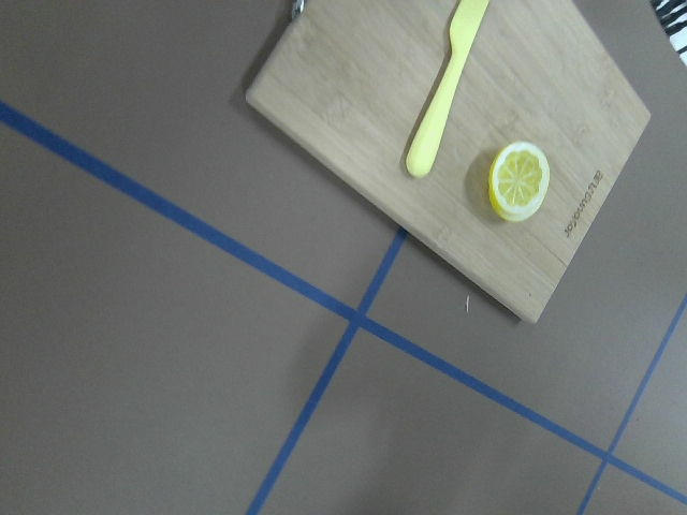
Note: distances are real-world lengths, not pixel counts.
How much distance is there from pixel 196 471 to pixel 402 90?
1.047 feet

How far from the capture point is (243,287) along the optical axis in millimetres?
363

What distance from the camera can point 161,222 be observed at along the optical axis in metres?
0.333

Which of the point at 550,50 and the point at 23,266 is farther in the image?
the point at 550,50

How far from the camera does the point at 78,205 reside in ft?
1.024

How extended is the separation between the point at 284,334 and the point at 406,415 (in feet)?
0.460

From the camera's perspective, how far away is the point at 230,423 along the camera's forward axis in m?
0.370

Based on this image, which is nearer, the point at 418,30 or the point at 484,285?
the point at 418,30

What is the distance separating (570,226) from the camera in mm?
470

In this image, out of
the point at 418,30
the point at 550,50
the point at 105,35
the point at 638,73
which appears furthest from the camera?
the point at 638,73

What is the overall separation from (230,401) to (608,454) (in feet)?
1.457

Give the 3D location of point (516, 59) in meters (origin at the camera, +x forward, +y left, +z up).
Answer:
(0.421, -0.146, 0.170)

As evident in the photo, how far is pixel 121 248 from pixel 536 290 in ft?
1.151

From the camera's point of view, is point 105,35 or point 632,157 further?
point 632,157

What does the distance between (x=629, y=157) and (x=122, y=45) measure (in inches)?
19.17

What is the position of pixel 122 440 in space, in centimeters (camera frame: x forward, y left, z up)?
(33.8, 15.0, -12.2)

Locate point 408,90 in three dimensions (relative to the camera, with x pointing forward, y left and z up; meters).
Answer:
(0.378, -0.049, 0.128)

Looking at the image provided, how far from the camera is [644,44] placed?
0.510 m

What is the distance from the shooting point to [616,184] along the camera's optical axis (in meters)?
0.522

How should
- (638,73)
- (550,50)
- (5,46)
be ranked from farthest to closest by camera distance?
(638,73) → (550,50) → (5,46)

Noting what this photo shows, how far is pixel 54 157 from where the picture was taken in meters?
0.304

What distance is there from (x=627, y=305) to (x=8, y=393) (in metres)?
0.577

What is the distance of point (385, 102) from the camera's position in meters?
0.369
